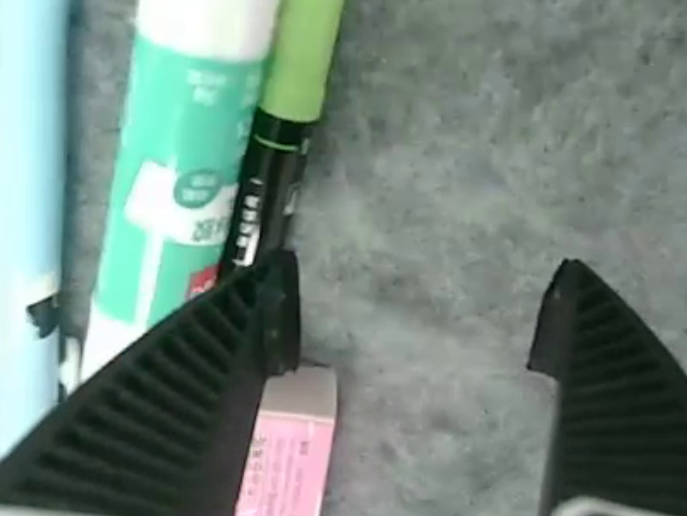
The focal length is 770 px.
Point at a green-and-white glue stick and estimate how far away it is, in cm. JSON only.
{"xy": [177, 138], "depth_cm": 11.4}
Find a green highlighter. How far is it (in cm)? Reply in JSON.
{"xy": [292, 85], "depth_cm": 11.9}
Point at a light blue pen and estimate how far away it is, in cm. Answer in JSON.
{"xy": [28, 121], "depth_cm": 11.9}
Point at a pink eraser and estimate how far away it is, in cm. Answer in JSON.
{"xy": [280, 466], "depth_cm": 13.8}
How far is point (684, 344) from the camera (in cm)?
14.0
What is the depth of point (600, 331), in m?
0.108
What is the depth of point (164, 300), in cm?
12.7
